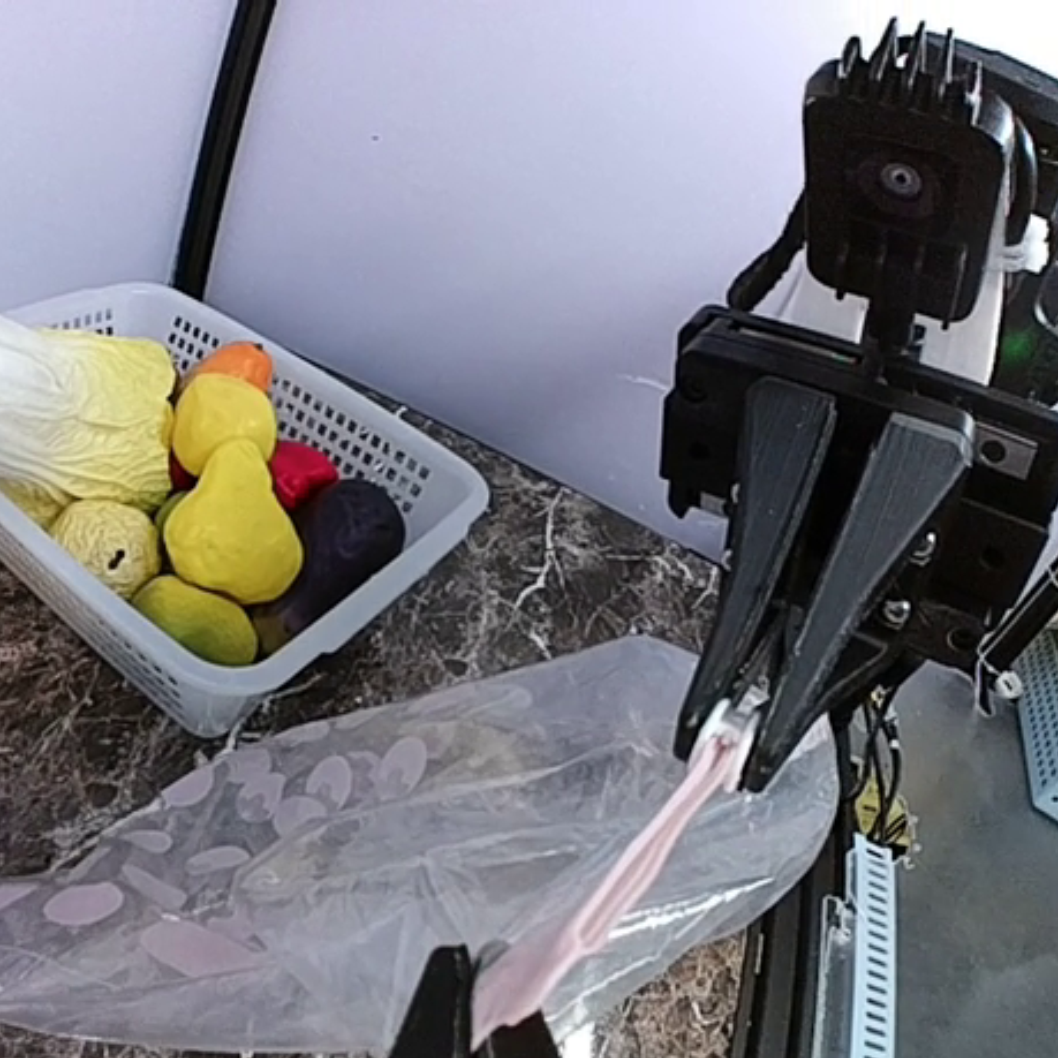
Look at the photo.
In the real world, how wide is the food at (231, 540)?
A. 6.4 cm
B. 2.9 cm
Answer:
A. 6.4 cm
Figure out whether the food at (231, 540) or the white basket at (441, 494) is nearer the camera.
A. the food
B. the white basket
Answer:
A. the food
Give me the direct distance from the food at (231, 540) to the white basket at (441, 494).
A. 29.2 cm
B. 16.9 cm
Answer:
B. 16.9 cm
